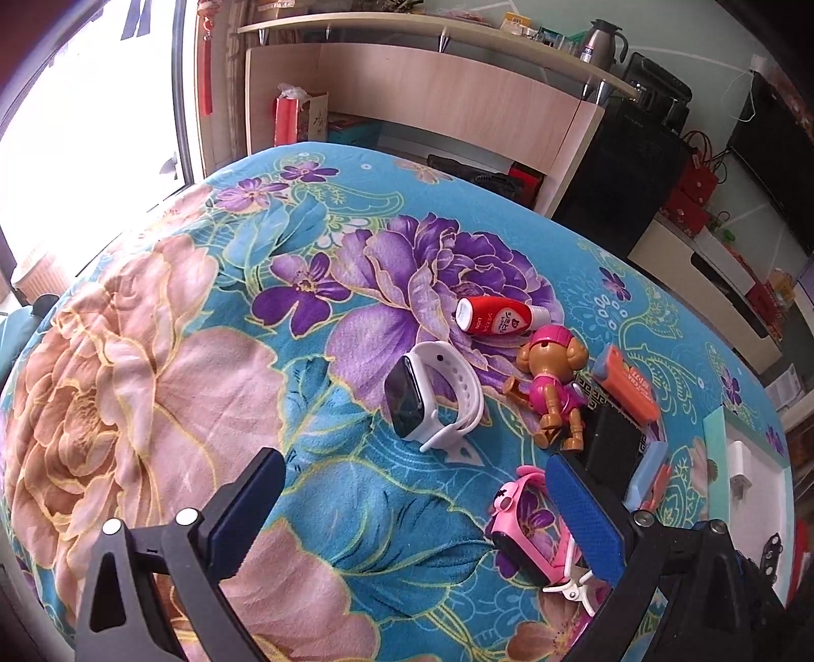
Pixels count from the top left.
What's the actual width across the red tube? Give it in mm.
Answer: 26 mm
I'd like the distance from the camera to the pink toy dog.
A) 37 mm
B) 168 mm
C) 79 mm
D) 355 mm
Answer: B) 168 mm
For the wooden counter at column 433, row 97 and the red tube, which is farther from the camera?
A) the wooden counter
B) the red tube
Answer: A) the wooden counter
